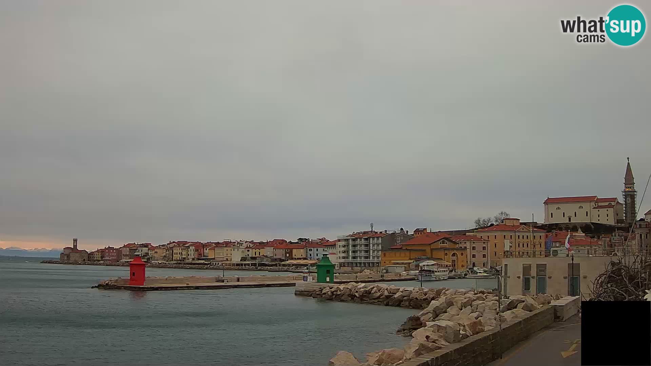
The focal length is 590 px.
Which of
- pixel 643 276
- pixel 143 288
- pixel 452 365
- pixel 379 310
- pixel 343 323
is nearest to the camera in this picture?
pixel 452 365

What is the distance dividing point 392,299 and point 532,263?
58.4 ft

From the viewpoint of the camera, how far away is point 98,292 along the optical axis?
189ft

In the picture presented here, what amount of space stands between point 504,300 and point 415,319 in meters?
6.56

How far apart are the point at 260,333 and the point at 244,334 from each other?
749 mm

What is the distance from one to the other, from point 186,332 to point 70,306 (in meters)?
18.4

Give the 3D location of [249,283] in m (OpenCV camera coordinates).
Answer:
(-8.82, 11.56, 68.31)

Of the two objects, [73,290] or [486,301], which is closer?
[486,301]

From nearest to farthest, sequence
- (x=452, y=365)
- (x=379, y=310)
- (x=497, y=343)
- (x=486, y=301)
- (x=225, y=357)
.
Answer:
(x=452, y=365), (x=497, y=343), (x=225, y=357), (x=486, y=301), (x=379, y=310)

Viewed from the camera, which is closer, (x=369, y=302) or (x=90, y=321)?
(x=90, y=321)

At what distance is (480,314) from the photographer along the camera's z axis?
70.0 feet

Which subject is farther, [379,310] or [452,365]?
[379,310]

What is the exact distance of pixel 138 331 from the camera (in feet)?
93.4

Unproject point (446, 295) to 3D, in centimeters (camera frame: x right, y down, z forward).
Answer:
(706, 660, 3469)

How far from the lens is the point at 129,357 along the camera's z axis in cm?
2094

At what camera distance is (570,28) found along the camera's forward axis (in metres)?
13.5

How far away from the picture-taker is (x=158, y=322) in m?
32.2

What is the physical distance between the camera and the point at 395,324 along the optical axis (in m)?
31.4

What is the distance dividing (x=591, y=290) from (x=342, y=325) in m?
12.8

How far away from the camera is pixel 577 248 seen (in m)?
31.7

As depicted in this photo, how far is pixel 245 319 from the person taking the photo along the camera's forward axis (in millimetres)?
34688

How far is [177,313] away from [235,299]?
13.6 meters

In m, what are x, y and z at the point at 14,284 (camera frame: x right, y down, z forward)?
(-39.94, 13.02, 75.94)
